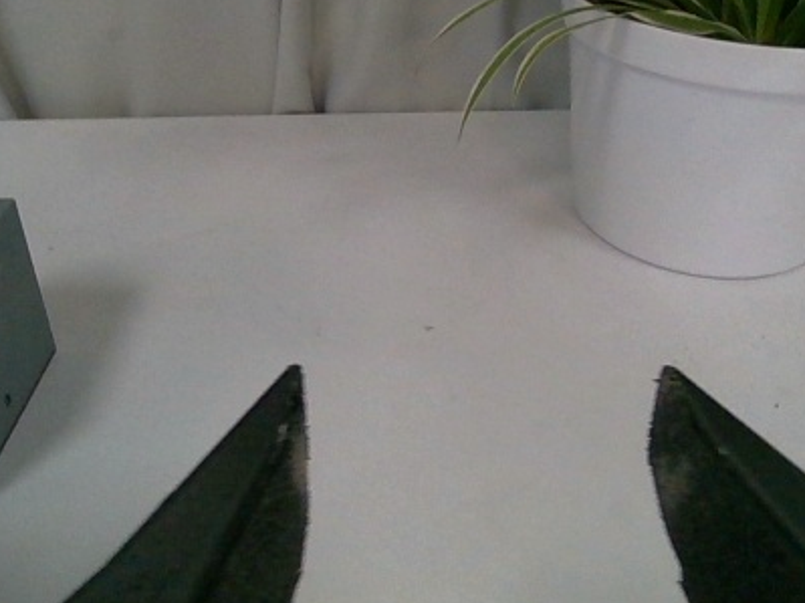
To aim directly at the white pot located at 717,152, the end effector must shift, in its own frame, down.
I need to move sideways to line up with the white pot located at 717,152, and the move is 14cm to the right.
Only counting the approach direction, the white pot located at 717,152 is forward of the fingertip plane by 25cm.
